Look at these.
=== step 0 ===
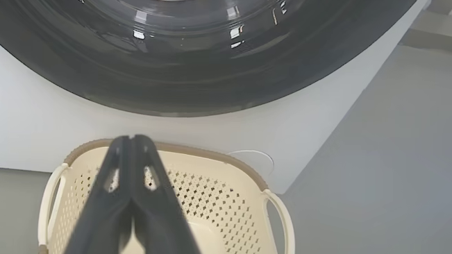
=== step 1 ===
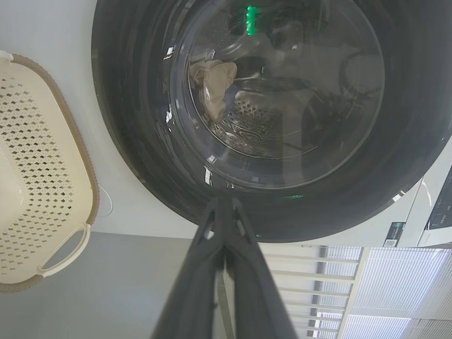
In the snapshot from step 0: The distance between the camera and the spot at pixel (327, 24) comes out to 0.35 meters.
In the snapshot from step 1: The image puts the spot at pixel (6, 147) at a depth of 0.43 meters.
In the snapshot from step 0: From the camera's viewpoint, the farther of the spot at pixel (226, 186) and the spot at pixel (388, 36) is the spot at pixel (226, 186).
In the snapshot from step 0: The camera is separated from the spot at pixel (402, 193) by 0.77 meters.
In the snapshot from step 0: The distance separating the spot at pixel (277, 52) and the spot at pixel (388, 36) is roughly 0.15 meters.
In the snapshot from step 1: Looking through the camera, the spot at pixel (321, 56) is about 0.32 meters away.
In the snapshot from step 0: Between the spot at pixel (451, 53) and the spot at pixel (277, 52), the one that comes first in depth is the spot at pixel (277, 52).
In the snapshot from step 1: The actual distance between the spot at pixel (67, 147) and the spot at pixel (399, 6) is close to 0.50 meters.
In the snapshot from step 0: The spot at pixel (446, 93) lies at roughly 1.13 meters from the camera.
